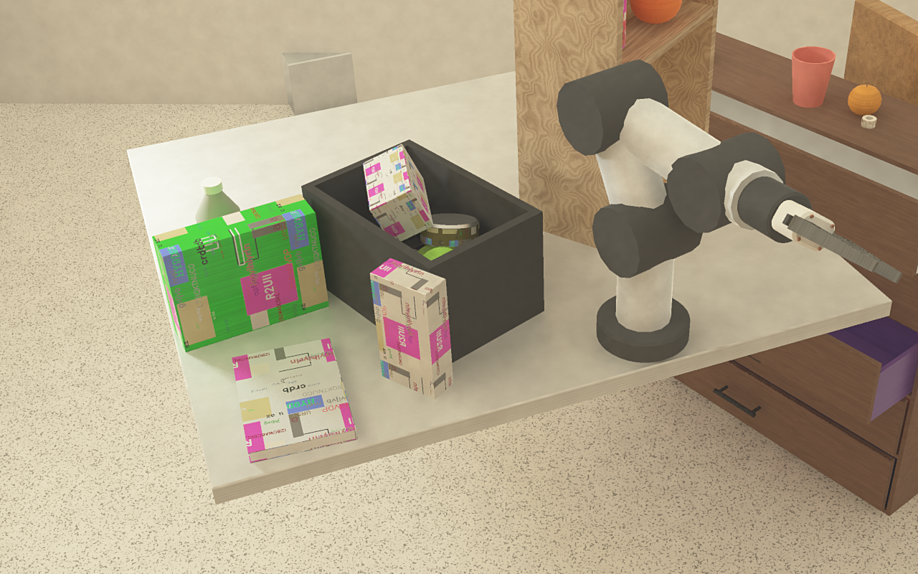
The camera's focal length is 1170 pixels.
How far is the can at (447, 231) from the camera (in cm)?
167.1
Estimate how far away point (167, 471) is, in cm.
267.8
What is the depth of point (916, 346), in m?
2.205
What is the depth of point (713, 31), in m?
1.888
